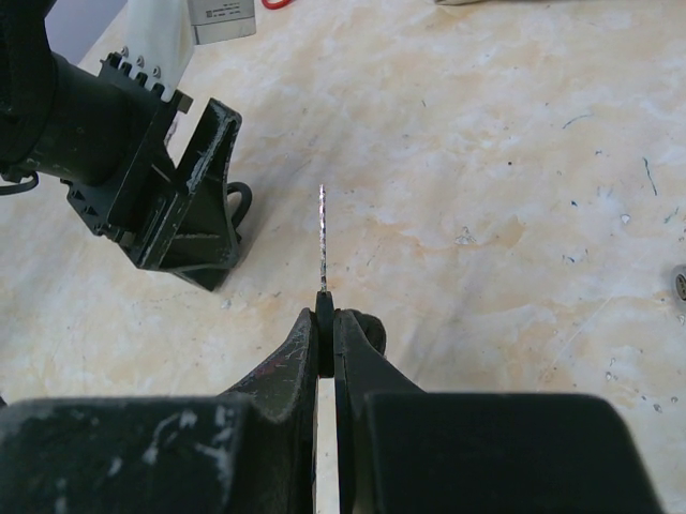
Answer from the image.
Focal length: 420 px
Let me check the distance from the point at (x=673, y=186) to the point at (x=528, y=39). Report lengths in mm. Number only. 148
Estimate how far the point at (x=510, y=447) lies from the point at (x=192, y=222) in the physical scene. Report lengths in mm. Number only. 249
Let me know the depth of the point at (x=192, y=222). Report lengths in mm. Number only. 255
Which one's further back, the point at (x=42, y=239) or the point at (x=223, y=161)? point at (x=42, y=239)
